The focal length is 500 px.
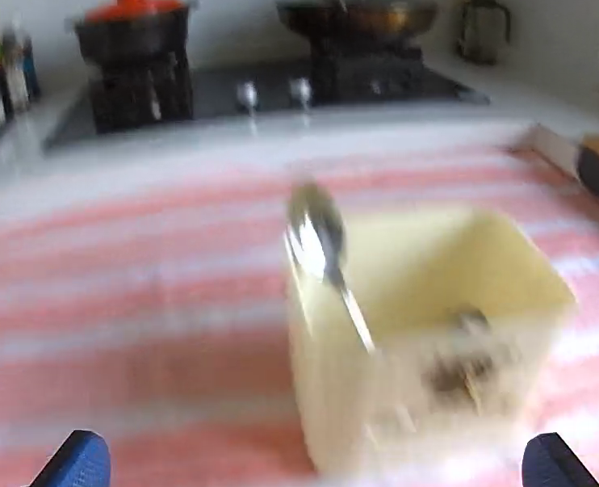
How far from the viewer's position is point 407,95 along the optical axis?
829mm

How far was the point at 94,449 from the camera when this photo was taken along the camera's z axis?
3.93 inches

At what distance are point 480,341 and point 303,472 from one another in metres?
0.15

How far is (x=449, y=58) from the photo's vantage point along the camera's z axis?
114.6cm

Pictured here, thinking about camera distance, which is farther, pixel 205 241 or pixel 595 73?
pixel 595 73

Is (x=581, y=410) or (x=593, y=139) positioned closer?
(x=581, y=410)

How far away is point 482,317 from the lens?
351 mm

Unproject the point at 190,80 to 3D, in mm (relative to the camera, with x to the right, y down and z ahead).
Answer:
(-213, -324, 932)

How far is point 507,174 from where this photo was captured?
0.67 meters

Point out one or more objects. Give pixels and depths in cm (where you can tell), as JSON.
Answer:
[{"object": "metal spoon", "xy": [322, 245], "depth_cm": 31.8}, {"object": "pale yellow utensil holder", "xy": [423, 326]}, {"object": "red-and-white striped cloth", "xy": [124, 375], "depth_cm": 37.4}]

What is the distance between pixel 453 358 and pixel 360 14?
0.69m

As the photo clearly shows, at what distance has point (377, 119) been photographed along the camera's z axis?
2.354 ft

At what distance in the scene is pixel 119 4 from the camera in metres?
0.76

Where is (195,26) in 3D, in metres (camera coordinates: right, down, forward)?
(-0.241, -0.509, 1.067)

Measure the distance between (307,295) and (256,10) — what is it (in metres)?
1.00

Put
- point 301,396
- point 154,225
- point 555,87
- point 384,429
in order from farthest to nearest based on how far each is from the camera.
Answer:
point 555,87
point 154,225
point 301,396
point 384,429

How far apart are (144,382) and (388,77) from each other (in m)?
0.72

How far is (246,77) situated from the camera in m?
0.94
